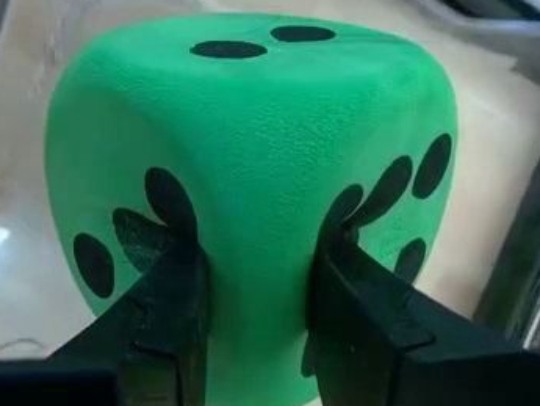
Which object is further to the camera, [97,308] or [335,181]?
[97,308]

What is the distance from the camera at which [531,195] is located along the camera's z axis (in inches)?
11.10

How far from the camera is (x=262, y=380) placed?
0.10 metres

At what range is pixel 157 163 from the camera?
0.09 meters

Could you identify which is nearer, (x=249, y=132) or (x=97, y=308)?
(x=249, y=132)

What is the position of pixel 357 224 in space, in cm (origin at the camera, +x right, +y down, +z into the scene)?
(1.7, 0.4, 10.4)

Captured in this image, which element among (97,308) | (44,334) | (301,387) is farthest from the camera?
(44,334)

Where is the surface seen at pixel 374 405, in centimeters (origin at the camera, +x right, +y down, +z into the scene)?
(1.4, 2.7, 7.1)

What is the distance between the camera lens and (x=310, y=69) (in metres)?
0.10

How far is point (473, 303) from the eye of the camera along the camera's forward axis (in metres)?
0.28

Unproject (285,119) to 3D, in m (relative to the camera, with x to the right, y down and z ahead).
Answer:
(0.002, -0.014, 0.084)

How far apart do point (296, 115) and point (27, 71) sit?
0.410ft

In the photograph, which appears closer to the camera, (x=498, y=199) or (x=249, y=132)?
(x=249, y=132)

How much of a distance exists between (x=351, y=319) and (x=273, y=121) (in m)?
0.03

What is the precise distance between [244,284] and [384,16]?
0.574 ft

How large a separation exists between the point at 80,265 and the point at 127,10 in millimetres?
102

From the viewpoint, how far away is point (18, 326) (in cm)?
18.2

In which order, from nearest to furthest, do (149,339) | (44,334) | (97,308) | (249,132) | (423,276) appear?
(149,339), (249,132), (97,308), (44,334), (423,276)

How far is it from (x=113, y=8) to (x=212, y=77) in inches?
4.35

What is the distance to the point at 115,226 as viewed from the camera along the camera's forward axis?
0.349ft

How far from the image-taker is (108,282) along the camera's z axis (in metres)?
0.12

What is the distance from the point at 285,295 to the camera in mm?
92
